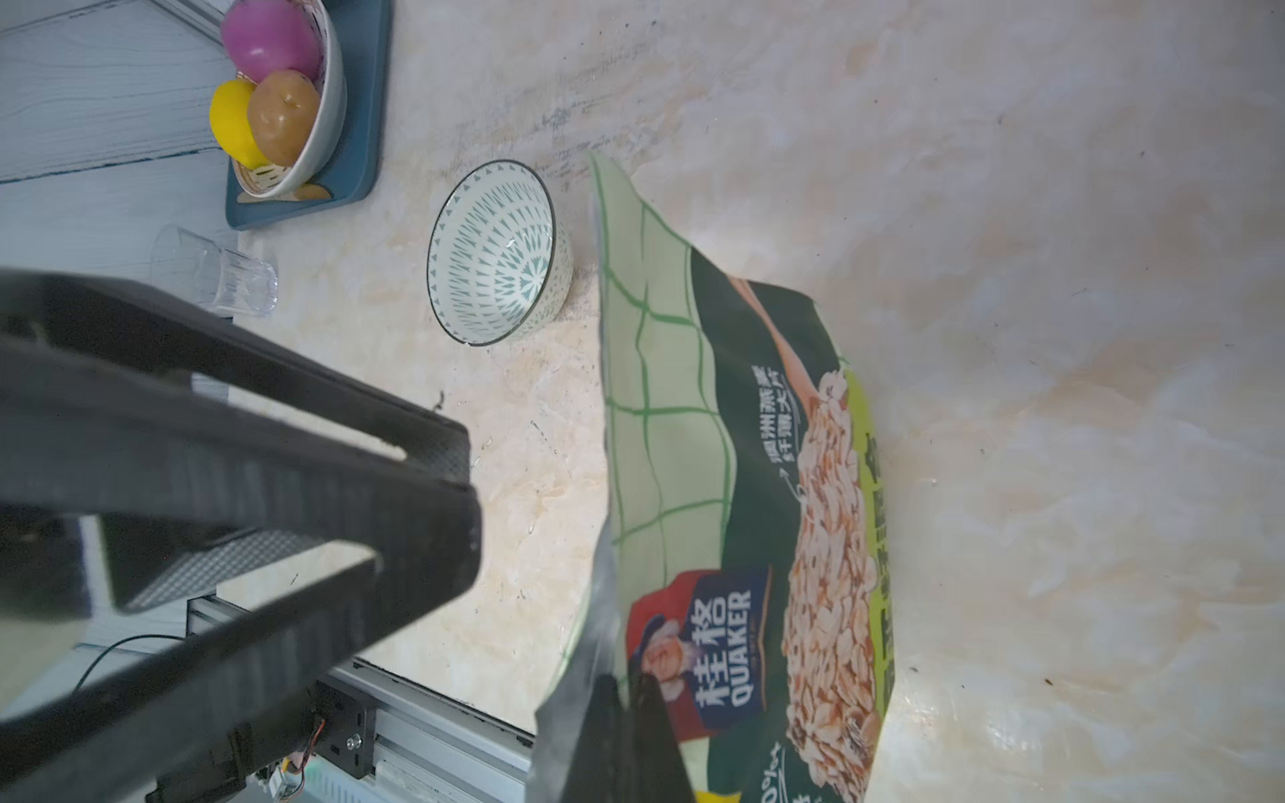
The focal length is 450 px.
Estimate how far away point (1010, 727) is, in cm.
20.8
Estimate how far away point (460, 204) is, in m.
0.320
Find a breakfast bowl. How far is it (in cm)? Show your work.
Location: (498, 253)
Endpoints: (427, 287), (557, 224)
Size in the image = sqrt((557 - 427)^2 + (287 - 224)^2) = 144 px
Physical size ≈ 10.4 cm
Distance = focal length * physical size / size in the image = 450 * 10.4 / 144 = 32.5 cm
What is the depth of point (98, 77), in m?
0.504
